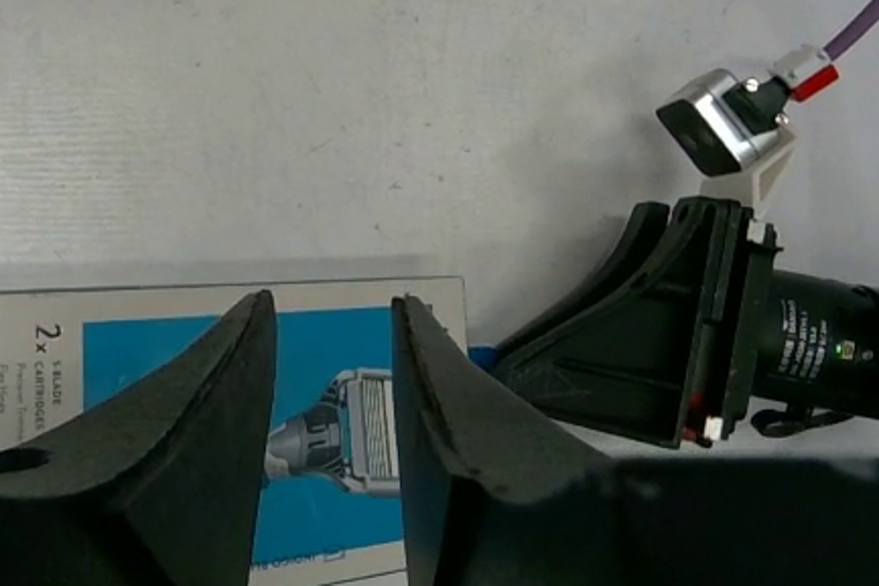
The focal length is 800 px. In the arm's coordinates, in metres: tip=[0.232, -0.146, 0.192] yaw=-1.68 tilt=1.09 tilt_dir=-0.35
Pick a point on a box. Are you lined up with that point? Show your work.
Box: at (35, 357)
Where the gripper would land, going straight down: (172, 318)
Offset right in the picture ~ -0.046 m
Offset up in the picture ~ -0.015 m
Picture right, in the arm's axes = (cos(yaw), sin(yaw)) = (cos(-1.68), sin(-1.68)) = (-0.109, -0.994)
Picture up, in the arm's axes = (-sin(yaw), cos(yaw)) = (0.994, -0.109)
Move = offset right * picture right + offset up * picture up = -0.046 * (-0.109, -0.994) + (-0.015) * (0.994, -0.109) = (-0.010, 0.047) m
Target = tip + move = (0.232, -0.146) + (-0.010, 0.047) = (0.222, -0.099) m
Distance to move = sqrt((-0.010)**2 + 0.047**2) = 0.048 m
Lined up (within 0.02 m)? 0.048 >= 0.02, so no
